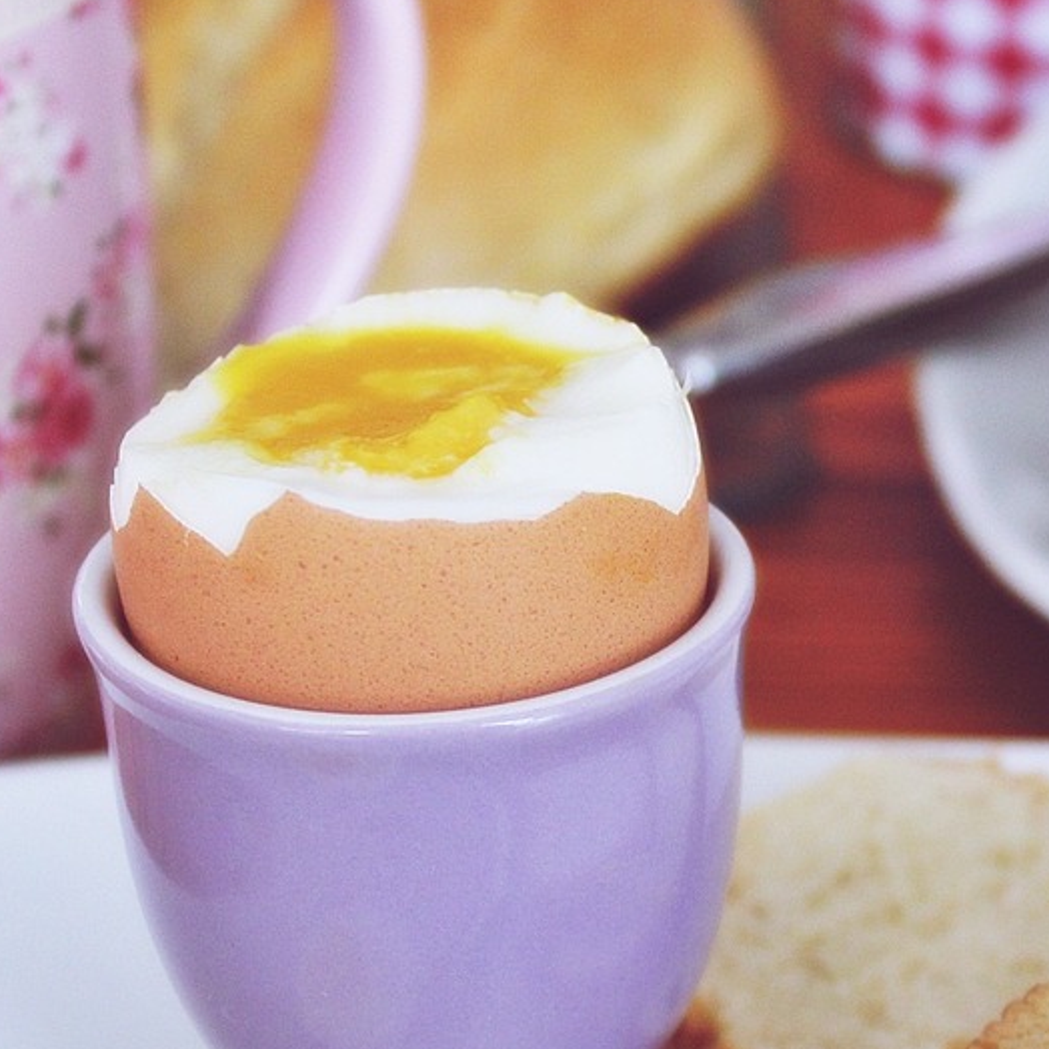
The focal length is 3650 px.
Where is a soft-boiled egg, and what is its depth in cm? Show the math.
Location: (415, 505)
Edge pixels: (113, 547), (701, 469)
Span in the image = sqrt((701 - 113)^2 + (547 - 469)^2) = 593 px
True span: about 4.4 cm
Distance = focal length * true span / span in the image = 3650 * 4.4 / 593 = 27.1 cm
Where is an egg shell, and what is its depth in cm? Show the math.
Location: (409, 599)
Edge pixels: (123, 611), (707, 589)
Span in the image = sqrt((707 - 123)^2 + (611 - 589)^2) = 584 px
True span: about 4.3 cm
Distance = focal length * true span / span in the image = 3650 * 4.3 / 584 = 26.9 cm
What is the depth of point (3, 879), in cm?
36.1
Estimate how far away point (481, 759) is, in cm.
27.0
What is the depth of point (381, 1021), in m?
0.284
